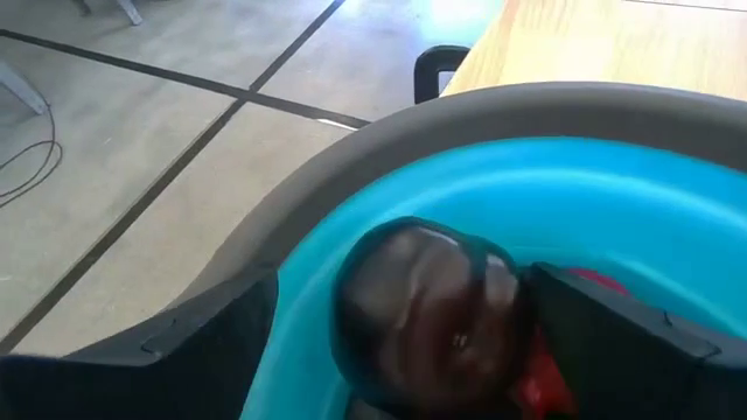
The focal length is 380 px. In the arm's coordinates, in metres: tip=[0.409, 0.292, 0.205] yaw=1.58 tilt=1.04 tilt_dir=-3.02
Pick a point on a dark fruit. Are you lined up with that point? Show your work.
Dark fruit: pixel (426, 309)
Going straight down, the gripper lands at: (410, 280)
Offset right in the picture ≈ 0.004 m
Offset up in the picture ≈ -0.012 m
Picture right, in the arm's axes = (cos(yaw), sin(yaw)) = (cos(1.58), sin(1.58)) = (-0.009, 1.000)
Picture up, in the arm's axes = (-sin(yaw), cos(yaw)) = (-1.000, -0.009)
Move = offset right × picture right + offset up × picture up = 0.004 × (-0.009, 1.000) + (-0.012) × (-1.000, -0.009) = (0.012, 0.004) m
New position = tip + move = (0.409, 0.292) + (0.012, 0.004) = (0.421, 0.296) m
Distance to move = √(0.012² + 0.004²) = 0.013 m
Lined up (within 0.02 m)? 0.013 < 0.02, so yes
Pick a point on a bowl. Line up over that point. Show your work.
Bowl: pixel (654, 210)
Going straight down, the gripper lands at: (410, 280)
Offset right in the picture ≈ 0.074 m
Offset up in the picture ≈ 0.017 m
Picture right, in the arm's axes = (cos(yaw), sin(yaw)) = (cos(1.58), sin(1.58)) = (-0.009, 1.000)
Picture up, in the arm's axes = (-sin(yaw), cos(yaw)) = (-1.000, -0.009)
Move = offset right × picture right + offset up × picture up = 0.074 × (-0.009, 1.000) + 0.017 × (-1.000, -0.009) = (-0.018, 0.074) m
New position = tip + move = (0.409, 0.292) + (-0.018, 0.074) = (0.391, 0.366) m
Distance to move = √((-0.018)² + 0.074²) = 0.076 m
Lined up to begin with (within 0.02 m)? 0.076 ≥ 0.02, so no
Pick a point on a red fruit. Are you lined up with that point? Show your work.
Red fruit: pixel (543, 383)
Going straight down, the gripper lands at: (410, 280)
Offset right in the picture ≈ 0.032 m
Offset up in the picture ≈ -0.026 m
Picture right, in the arm's axes = (cos(yaw), sin(yaw)) = (cos(1.58), sin(1.58)) = (-0.009, 1.000)
Picture up, in the arm's axes = (-sin(yaw), cos(yaw)) = (-1.000, -0.009)
Move = offset right × picture right + offset up × picture up = 0.032 × (-0.009, 1.000) + (-0.026) × (-1.000, -0.009) = (0.026, 0.032) m
New position = tip + move = (0.409, 0.292) + (0.026, 0.032) = (0.435, 0.324) m
Distance to move = √(0.026² + 0.032²) = 0.041 m
Lined up (within 0.02 m)? 0.041 ≥ 0.02, so no
